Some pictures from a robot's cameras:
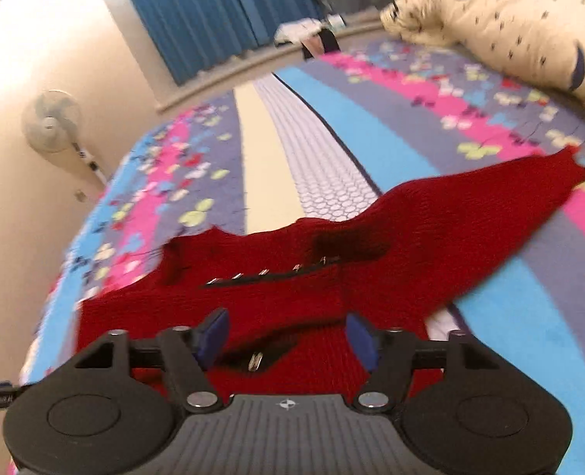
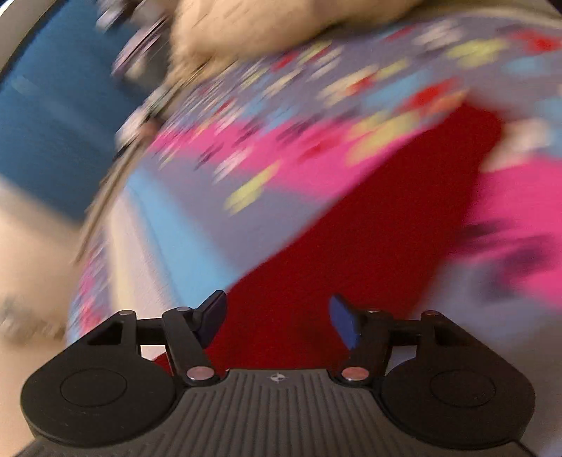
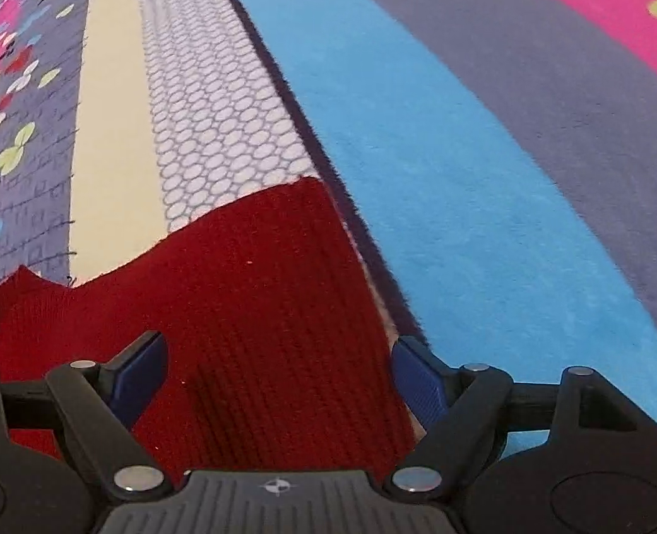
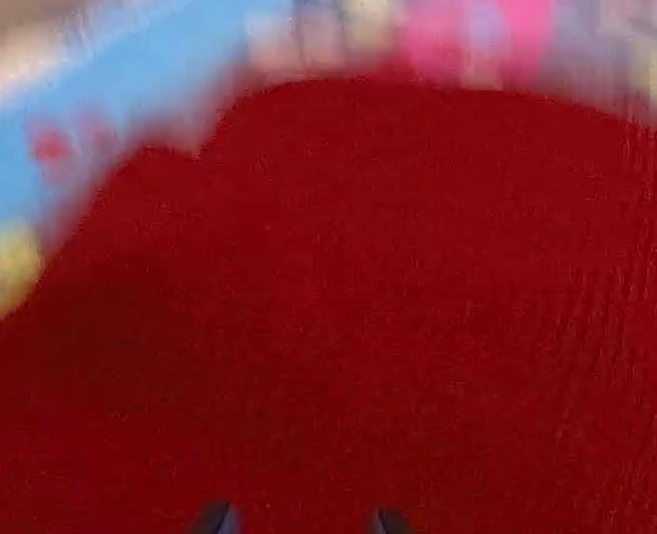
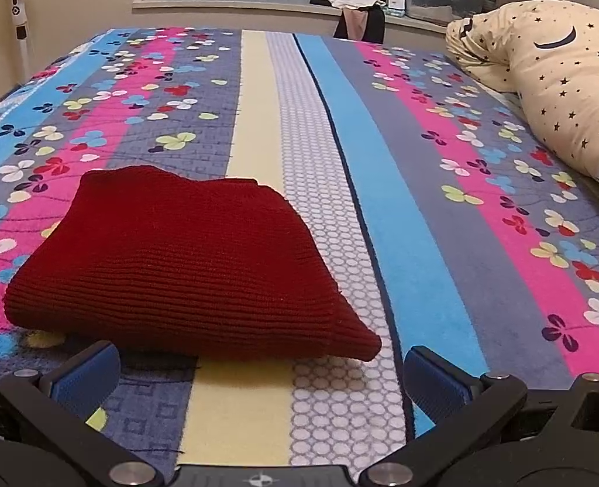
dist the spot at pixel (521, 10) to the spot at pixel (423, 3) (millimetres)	1021
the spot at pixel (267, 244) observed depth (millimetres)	433
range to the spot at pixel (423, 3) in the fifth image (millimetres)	2057
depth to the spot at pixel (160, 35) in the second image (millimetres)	1371
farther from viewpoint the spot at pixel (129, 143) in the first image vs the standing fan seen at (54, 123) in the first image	spot at pixel (129, 143) in the first image
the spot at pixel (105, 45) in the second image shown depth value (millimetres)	1535
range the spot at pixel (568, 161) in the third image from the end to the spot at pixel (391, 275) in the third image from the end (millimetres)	118
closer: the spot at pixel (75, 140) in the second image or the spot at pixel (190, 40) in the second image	spot at pixel (190, 40) in the second image
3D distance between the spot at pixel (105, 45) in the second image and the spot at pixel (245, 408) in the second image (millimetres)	2806
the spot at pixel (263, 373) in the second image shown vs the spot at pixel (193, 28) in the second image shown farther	spot at pixel (193, 28) in the second image shown
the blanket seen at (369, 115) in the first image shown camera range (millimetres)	601
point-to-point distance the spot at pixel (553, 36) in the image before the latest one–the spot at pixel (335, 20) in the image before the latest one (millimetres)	183
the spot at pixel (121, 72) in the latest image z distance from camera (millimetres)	1069
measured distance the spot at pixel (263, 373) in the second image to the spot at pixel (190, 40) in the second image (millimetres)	1141
